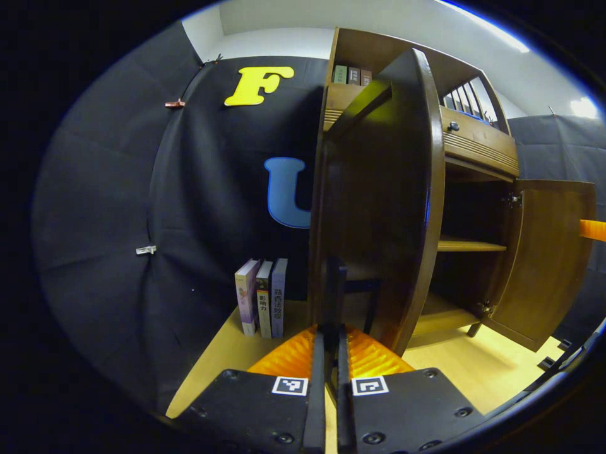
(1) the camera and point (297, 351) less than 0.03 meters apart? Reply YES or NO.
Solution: NO
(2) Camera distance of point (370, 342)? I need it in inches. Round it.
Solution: 3 inches.
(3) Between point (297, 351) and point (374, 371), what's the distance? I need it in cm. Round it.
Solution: About 4 centimeters.
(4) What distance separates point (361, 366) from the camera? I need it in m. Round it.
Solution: 0.07 meters, roughly.
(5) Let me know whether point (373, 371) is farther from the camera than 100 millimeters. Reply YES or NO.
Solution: NO
